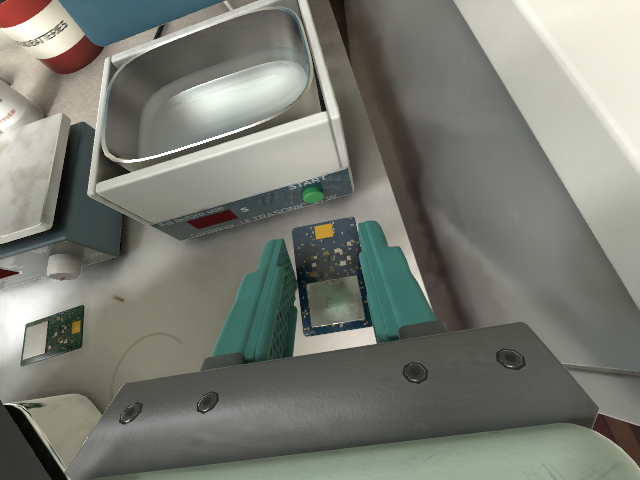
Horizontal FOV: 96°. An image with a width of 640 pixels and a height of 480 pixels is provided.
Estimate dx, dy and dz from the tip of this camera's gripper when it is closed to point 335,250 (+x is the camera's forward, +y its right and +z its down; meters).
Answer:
(0.008, 0.006, -0.001)

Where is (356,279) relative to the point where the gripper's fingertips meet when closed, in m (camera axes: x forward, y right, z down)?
(0.000, 0.016, 0.014)

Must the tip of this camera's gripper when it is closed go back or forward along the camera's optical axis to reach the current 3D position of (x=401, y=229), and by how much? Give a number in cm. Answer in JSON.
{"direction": "forward", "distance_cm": 7.2}

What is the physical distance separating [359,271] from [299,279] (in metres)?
0.033

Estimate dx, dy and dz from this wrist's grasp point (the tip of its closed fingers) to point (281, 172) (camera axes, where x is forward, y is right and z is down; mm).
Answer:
(38, -28, -52)

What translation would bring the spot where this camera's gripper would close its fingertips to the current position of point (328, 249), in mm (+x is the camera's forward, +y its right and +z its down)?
(10, 2, -2)

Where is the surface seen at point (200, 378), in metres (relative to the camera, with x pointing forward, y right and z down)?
(0.067, -0.028, 0.032)

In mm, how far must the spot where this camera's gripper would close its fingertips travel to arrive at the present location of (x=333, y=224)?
22

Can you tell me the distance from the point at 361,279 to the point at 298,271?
35 millimetres

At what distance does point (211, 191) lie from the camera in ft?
0.642

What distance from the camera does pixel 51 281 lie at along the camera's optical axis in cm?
28.0

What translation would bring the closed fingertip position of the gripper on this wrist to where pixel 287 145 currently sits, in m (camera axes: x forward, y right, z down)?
(0.015, -0.022, -0.062)

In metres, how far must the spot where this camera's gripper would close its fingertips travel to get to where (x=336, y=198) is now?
0.102

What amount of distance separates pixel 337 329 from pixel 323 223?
60 millimetres

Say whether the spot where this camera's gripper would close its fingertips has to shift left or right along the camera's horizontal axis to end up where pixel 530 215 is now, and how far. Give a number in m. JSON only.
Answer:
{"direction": "right", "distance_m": 0.092}

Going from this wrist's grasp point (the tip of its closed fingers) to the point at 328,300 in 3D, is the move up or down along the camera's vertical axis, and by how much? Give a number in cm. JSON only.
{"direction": "down", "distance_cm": 2.5}

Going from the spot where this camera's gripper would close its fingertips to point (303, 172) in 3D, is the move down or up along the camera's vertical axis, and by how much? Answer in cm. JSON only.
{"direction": "up", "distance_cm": 5.3}

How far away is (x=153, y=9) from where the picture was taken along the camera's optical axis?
0.203m

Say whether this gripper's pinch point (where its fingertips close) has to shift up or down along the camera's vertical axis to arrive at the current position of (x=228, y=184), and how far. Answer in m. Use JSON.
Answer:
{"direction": "up", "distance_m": 0.044}

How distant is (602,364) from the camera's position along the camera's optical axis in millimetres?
111
